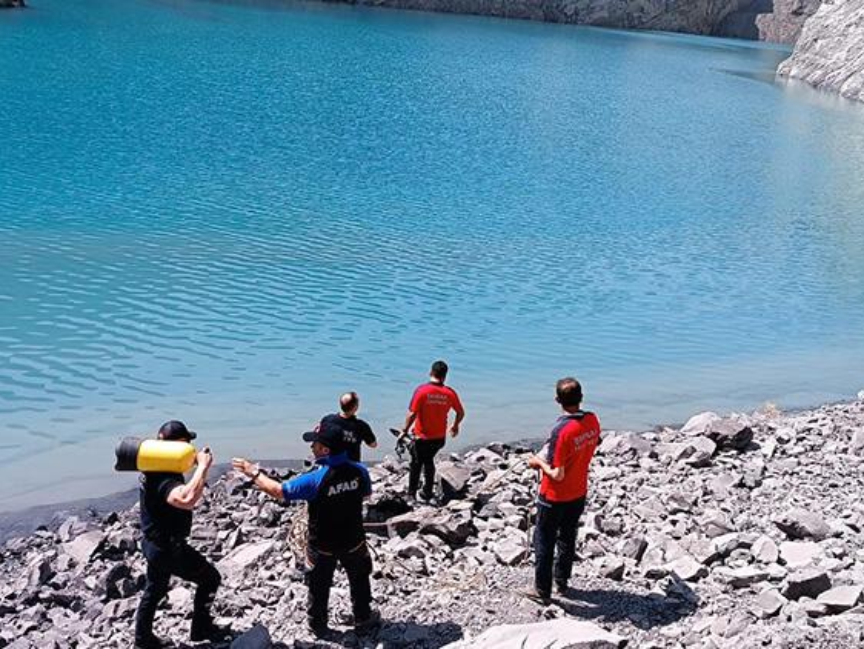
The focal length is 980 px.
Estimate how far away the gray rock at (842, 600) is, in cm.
722.7
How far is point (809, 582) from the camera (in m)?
7.449
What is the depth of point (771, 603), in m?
7.406
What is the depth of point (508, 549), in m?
8.867
